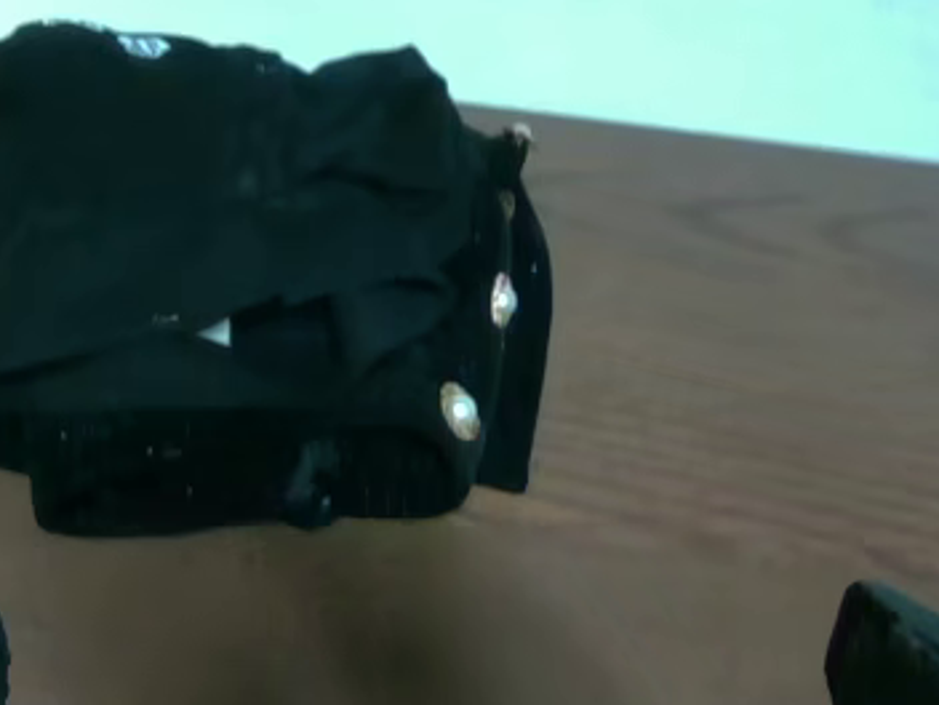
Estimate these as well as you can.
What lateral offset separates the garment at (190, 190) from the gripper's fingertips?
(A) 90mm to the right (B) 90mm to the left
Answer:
B
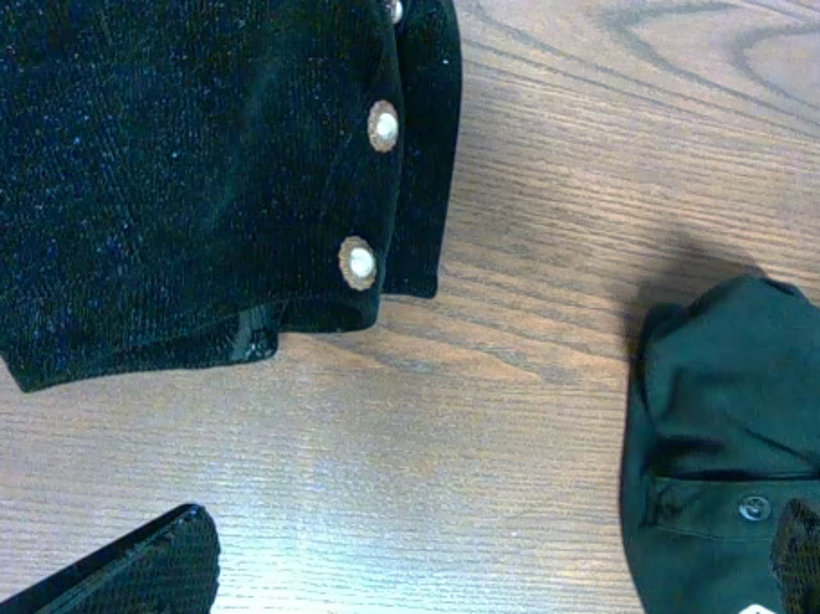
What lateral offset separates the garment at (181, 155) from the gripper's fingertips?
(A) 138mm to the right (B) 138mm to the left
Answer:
B
